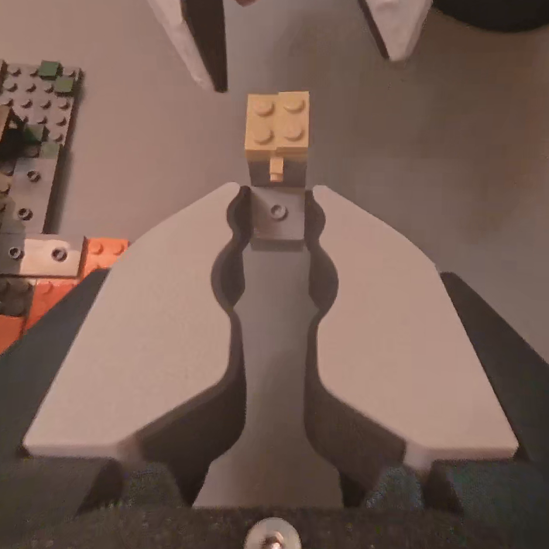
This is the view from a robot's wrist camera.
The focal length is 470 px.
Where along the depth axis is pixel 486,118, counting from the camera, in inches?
8.0 inches
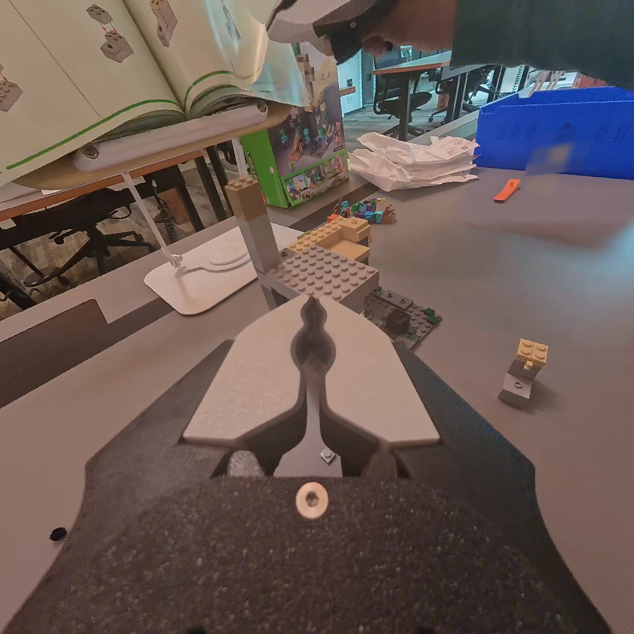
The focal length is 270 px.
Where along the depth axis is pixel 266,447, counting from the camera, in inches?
2.7 inches
